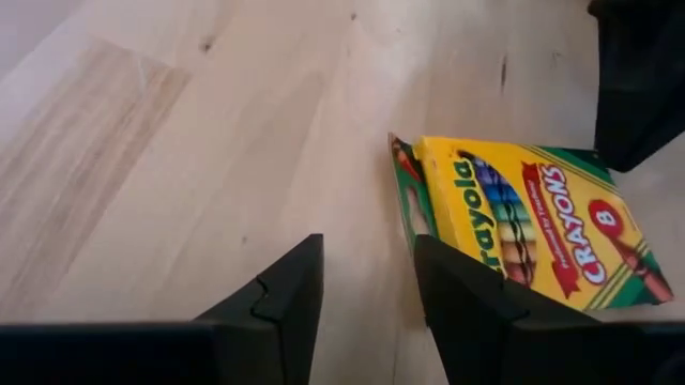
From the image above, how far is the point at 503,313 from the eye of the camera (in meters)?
0.06

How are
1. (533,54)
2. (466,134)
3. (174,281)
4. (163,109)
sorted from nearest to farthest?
(174,281) → (163,109) → (466,134) → (533,54)

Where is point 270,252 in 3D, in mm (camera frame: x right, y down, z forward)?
(-22, 19, 108)

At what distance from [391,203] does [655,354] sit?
0.317 ft

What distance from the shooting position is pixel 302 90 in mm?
141

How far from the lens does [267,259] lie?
4.21 inches

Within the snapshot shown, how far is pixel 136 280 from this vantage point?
0.09m

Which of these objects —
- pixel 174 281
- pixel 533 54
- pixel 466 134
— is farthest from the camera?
pixel 533 54

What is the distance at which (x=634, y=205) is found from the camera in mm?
173

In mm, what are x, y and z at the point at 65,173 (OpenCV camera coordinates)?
(-81, -5, 101)

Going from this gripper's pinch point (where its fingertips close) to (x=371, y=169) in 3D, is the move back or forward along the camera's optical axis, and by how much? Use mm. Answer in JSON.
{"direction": "forward", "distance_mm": 25}

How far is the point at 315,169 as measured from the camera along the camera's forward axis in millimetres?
127

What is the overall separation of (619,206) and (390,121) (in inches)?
4.26

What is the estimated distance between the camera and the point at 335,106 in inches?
5.63

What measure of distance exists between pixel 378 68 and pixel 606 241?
12.1 centimetres

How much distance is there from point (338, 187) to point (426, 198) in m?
0.03

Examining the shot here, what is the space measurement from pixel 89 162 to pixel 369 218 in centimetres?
9.1

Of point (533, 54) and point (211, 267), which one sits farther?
point (533, 54)

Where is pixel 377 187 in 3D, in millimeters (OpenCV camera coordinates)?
(14, -1, 131)

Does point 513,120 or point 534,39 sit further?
point 534,39

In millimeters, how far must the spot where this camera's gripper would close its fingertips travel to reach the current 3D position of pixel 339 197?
25

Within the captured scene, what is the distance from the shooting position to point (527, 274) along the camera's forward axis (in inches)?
4.77

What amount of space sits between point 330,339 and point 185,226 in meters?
0.06

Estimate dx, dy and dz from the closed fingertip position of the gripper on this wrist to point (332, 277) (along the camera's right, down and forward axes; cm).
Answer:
(-1.3, 0.9, 0.1)

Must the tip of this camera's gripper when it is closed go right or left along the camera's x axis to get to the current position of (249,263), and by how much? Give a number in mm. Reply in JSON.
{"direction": "left", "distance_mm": 38}

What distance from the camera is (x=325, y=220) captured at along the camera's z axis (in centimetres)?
11.9
